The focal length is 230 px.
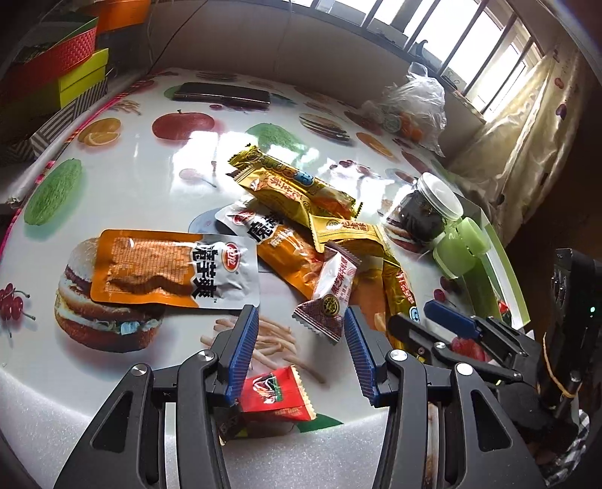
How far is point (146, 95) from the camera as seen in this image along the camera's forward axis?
0.824 feet

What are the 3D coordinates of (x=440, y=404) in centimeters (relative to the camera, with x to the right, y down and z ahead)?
(5.3, 5.7, 6.1)

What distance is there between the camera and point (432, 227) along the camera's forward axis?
0.243m

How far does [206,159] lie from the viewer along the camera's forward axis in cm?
20.9

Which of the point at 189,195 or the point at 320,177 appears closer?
the point at 189,195

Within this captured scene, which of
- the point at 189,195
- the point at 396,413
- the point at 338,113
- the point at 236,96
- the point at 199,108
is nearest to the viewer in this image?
the point at 396,413

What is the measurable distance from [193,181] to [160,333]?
0.135m

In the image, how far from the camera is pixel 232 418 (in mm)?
90

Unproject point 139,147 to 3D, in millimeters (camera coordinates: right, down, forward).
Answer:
(-173, -114, 187)

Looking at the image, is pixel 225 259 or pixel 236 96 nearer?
pixel 225 259

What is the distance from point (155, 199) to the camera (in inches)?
6.44

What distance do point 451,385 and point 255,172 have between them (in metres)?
0.201

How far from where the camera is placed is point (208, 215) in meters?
0.174

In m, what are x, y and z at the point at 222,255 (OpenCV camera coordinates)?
(-0.052, 0.002, 0.152)

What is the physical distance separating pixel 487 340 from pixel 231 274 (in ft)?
0.682

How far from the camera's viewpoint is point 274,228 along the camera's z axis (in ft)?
0.585

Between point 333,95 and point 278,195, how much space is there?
504mm

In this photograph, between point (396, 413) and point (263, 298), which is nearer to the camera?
point (396, 413)

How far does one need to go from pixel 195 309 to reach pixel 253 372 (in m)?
0.054

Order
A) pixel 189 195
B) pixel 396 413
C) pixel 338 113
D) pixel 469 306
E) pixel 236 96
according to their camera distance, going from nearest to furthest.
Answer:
pixel 396 413 < pixel 189 195 < pixel 469 306 < pixel 236 96 < pixel 338 113

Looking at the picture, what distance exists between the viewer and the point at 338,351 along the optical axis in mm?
152

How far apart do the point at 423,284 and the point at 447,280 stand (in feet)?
0.177

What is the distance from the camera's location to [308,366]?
0.139 metres
